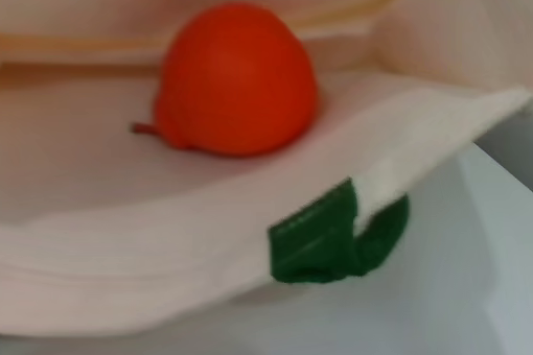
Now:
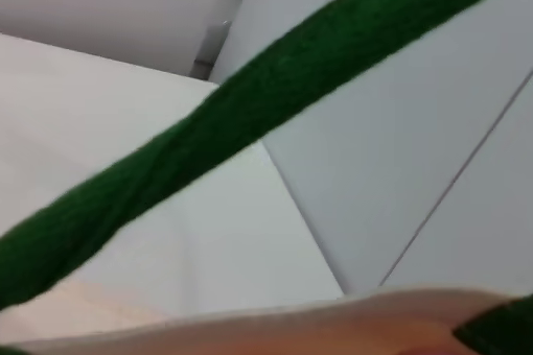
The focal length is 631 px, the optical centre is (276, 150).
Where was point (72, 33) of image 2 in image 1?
out of view
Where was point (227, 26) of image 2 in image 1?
out of view
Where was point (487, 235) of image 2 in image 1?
out of view
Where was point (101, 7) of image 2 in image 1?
out of view
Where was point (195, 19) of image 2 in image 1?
out of view
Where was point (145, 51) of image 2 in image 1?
out of view
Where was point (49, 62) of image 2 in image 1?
out of view
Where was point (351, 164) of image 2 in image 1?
out of view
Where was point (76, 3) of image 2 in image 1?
out of view
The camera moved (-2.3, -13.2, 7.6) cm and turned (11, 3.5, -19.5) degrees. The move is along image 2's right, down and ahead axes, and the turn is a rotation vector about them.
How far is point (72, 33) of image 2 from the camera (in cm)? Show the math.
Same point in image 1: out of view, so can't triangulate
Estimated depth ≈ 59.9 cm
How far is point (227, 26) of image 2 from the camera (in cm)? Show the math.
Same point in image 1: out of view, so can't triangulate
Estimated depth ≈ 67.4 cm
